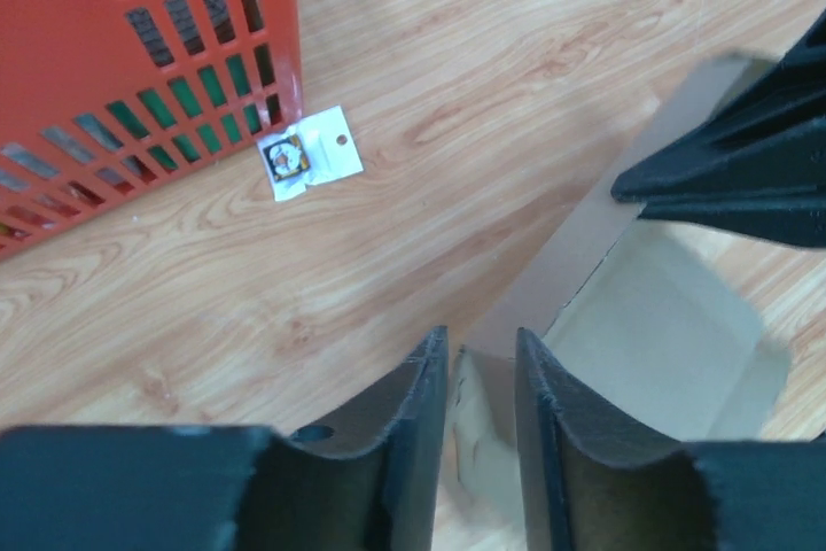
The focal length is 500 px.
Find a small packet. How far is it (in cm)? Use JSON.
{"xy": [309, 154], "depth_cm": 35.1}
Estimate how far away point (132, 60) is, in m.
0.21
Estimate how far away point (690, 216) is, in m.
0.19
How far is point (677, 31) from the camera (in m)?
0.44
